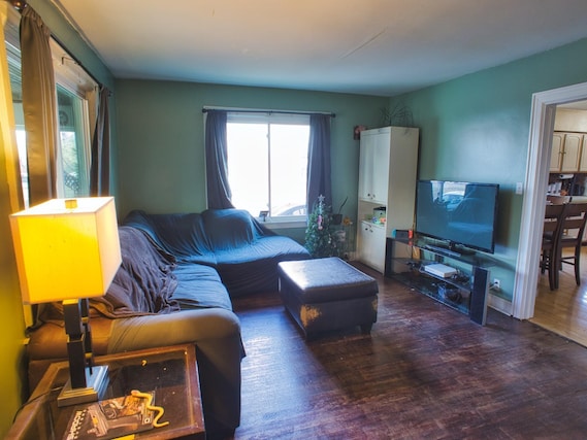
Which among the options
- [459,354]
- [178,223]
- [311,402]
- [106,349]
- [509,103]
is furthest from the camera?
[178,223]

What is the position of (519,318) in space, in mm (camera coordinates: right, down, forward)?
(2110, 924, 3081)

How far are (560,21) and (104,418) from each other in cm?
334

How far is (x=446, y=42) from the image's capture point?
2.65 metres

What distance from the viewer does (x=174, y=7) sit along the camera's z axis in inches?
84.2

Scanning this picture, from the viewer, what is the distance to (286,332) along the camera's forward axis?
9.37 ft

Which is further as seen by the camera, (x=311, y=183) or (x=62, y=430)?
(x=311, y=183)

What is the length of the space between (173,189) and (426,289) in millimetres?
3276

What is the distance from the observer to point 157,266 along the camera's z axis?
9.49 feet

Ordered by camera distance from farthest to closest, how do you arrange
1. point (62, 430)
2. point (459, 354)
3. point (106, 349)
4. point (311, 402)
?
point (459, 354) → point (311, 402) → point (106, 349) → point (62, 430)

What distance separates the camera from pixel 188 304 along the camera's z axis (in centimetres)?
239

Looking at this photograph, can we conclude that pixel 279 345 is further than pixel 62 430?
Yes

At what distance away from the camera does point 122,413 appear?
1142mm

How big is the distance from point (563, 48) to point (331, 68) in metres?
1.96

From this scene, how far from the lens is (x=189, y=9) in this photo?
2.16 metres

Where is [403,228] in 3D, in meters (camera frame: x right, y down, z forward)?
(1.45, 0.11, 4.34)

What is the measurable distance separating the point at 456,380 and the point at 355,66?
2.90 meters

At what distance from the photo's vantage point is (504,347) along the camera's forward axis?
8.53ft

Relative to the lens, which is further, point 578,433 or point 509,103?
point 509,103

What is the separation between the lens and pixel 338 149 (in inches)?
190

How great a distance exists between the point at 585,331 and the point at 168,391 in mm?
3384

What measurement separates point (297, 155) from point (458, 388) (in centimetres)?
340

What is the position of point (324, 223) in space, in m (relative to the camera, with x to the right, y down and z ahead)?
(0.41, 0.04, 4.36)
